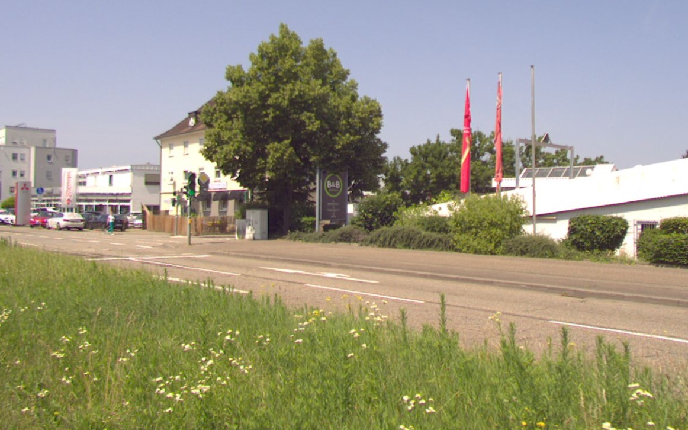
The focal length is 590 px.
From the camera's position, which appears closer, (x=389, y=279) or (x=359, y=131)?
(x=389, y=279)

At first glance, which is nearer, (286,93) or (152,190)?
(286,93)

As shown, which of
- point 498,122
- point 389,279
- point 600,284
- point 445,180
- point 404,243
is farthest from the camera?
point 445,180

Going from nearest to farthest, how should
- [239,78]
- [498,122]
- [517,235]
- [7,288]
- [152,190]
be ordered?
[7,288], [517,235], [498,122], [239,78], [152,190]

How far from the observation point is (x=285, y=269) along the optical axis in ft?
56.0

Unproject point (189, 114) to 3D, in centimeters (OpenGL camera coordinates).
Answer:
(-1586, 1013, -6134)

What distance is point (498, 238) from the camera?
64.5 ft

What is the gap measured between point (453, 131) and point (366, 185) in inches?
936

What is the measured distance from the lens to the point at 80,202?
235 feet

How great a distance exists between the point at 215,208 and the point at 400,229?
36015 millimetres

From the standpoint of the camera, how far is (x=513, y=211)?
19.6 meters

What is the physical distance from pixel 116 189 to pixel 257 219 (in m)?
47.1

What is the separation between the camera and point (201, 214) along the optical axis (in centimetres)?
5829

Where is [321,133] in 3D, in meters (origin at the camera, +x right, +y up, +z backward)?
(-1.13, 4.16, -30.84)

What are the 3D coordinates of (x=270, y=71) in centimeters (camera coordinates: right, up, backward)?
(-352, 666, -2825)

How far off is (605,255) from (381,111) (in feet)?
50.6

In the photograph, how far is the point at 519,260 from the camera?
17799 millimetres

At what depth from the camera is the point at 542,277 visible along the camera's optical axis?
548 inches

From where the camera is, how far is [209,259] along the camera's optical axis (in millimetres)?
20524

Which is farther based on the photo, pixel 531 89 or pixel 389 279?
pixel 531 89

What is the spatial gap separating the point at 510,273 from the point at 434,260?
3.69 metres

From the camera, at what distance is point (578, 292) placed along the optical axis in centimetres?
1194

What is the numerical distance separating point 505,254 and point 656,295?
27.3ft
